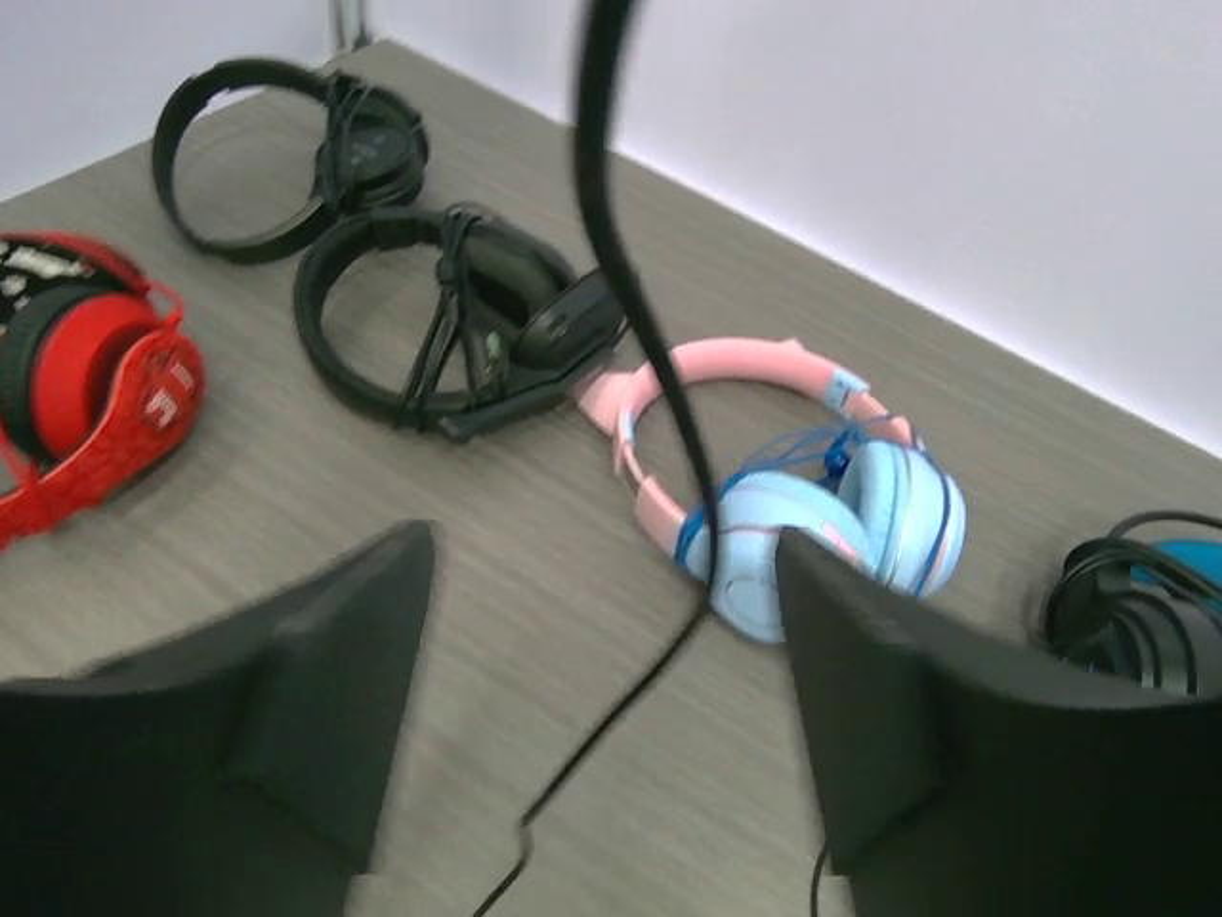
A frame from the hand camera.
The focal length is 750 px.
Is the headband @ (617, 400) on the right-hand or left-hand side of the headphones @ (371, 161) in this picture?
right
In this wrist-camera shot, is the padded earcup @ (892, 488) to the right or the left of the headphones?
right
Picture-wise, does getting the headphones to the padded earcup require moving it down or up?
down
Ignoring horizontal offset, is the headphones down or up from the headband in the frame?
up
